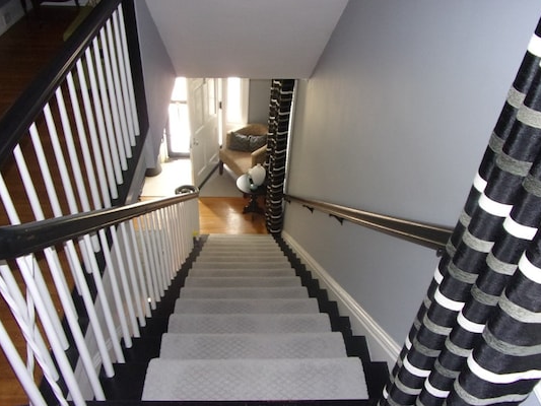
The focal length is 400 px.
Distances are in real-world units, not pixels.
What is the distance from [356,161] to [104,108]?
136 cm

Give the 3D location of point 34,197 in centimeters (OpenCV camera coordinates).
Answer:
(-69, -2, 113)

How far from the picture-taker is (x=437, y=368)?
0.83 metres

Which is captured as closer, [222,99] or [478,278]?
[478,278]

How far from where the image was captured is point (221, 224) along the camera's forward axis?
19.9 feet

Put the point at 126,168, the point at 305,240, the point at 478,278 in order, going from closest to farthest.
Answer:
the point at 478,278 < the point at 126,168 < the point at 305,240

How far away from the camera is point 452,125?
1.30 meters

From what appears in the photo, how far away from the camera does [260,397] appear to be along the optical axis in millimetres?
1405

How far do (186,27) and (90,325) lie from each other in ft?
7.00

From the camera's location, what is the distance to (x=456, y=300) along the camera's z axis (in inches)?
31.2

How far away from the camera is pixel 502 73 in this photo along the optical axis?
1.07 m

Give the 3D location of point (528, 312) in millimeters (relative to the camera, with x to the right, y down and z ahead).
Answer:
(405, 172, 635)

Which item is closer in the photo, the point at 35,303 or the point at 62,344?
the point at 35,303

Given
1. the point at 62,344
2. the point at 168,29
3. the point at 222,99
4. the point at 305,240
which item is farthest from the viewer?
the point at 222,99

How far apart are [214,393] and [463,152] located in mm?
1158

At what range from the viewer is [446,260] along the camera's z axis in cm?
88

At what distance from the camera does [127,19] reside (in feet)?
6.20

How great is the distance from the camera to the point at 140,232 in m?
1.85

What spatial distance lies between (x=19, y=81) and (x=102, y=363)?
2017 millimetres

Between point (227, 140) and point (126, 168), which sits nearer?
point (126, 168)

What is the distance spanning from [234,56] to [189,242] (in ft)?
5.60

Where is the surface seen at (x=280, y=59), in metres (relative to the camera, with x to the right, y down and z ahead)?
(0.08, -1.21, 3.33)

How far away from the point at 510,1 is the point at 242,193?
229 inches
